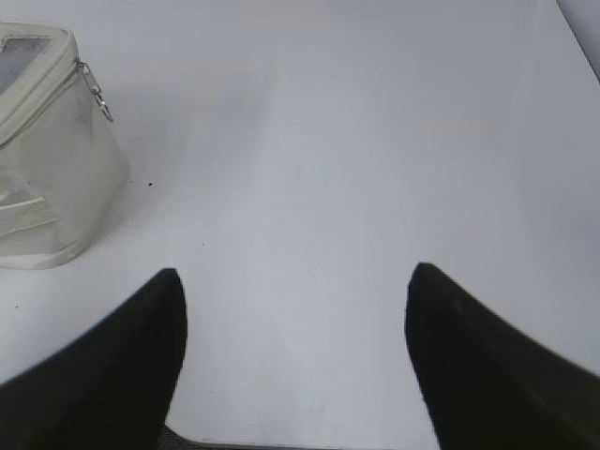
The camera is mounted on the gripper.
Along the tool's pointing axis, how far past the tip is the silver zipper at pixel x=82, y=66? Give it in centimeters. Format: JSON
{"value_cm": 24.9}
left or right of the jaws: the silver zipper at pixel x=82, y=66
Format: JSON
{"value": "left"}
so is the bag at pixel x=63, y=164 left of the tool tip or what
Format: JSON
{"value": true}
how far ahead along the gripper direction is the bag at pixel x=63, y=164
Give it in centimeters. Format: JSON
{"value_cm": 22.7}
